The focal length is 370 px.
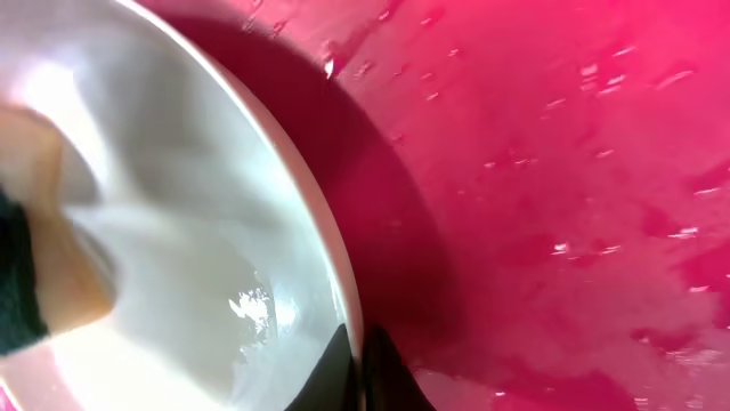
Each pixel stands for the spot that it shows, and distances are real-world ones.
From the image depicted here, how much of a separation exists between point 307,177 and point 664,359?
0.279 feet

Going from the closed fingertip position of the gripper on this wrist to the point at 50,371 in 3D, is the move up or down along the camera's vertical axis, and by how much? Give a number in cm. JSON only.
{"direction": "down", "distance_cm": 3.0}

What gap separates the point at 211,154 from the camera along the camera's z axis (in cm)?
9.7

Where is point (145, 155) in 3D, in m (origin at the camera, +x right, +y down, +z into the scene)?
(-0.063, -0.014, 0.106)

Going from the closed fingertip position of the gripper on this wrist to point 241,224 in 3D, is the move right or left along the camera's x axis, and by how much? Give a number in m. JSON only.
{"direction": "left", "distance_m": 0.032}

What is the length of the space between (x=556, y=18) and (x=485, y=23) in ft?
0.041

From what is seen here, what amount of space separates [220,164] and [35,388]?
128 millimetres

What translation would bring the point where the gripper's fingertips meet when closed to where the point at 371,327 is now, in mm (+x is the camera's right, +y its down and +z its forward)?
(3, -2, 4)

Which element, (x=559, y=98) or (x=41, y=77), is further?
(x=41, y=77)

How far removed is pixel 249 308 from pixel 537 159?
8.3cm

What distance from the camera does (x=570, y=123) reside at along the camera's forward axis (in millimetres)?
70

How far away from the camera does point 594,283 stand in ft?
0.245

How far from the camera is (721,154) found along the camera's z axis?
0.062m

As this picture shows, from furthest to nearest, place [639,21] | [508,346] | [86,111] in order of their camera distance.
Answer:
[86,111], [508,346], [639,21]

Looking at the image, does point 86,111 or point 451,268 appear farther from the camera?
point 86,111

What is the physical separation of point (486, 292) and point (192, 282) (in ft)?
0.274

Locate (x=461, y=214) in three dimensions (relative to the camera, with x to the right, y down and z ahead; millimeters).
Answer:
(22, 2, 82)

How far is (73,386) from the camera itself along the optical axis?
14.1 cm

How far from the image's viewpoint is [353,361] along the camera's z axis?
74 mm

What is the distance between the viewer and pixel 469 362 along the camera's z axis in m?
0.090

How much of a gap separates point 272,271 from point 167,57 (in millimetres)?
62

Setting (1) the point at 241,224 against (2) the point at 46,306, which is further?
(2) the point at 46,306

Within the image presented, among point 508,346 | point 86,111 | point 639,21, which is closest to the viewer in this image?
point 639,21

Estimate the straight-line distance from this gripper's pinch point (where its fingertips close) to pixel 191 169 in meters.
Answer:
0.064

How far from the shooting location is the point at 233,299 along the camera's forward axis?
106mm

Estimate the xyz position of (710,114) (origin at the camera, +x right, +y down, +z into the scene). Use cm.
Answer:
(5.8, -1.5, 6.2)

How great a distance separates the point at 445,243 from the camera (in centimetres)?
8.5
